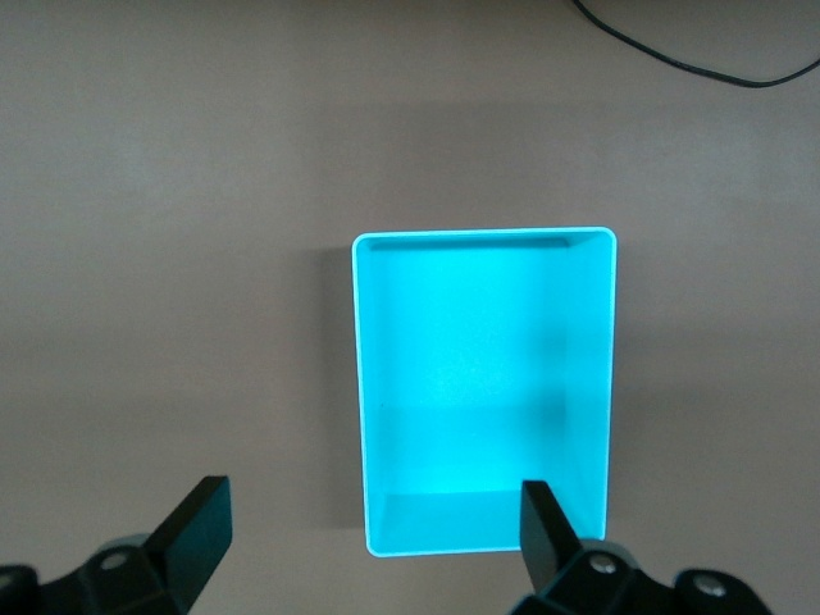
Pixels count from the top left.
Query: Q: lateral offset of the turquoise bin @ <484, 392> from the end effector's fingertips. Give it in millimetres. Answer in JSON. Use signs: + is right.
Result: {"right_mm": 95}
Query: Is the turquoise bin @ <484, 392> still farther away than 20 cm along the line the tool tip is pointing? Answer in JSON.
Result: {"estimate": true}
